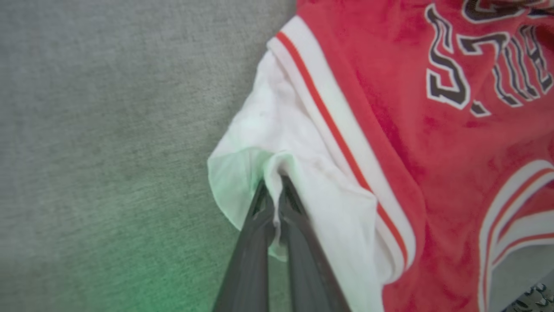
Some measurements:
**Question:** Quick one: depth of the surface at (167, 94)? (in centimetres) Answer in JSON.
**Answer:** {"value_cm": 9.0}

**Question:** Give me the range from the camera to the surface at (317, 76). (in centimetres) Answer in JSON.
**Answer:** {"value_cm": 10.6}

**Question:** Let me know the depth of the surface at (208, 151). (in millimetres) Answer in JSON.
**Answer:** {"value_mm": 92}

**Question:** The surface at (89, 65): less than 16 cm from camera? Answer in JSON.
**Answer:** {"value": true}

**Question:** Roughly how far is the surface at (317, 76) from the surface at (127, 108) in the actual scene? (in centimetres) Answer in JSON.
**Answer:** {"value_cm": 8.7}

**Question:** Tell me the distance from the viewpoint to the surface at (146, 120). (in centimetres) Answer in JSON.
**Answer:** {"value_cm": 8.8}

